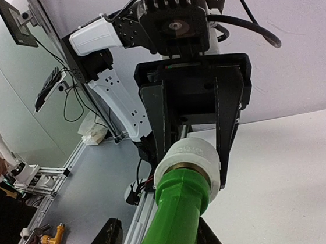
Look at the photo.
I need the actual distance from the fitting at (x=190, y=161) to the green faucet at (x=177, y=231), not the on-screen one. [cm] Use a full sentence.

The Euclidean distance from the fitting at (x=190, y=161) to the green faucet at (x=177, y=231) measures 5 cm.

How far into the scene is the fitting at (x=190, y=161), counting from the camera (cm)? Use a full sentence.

From the viewpoint of this photo, the fitting at (x=190, y=161) is 10 cm away.

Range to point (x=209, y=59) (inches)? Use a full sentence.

Point (x=209, y=59) appears at a camera distance of 6 in.

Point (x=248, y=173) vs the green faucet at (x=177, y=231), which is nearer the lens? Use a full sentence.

Of point (x=248, y=173) and the green faucet at (x=177, y=231), the lower depth value goes to the green faucet at (x=177, y=231).

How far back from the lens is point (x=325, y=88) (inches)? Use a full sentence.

The range from the camera to point (x=325, y=88) is 19 in.

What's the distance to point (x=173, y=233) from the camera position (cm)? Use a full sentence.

Point (x=173, y=233) is at a depth of 6 cm.

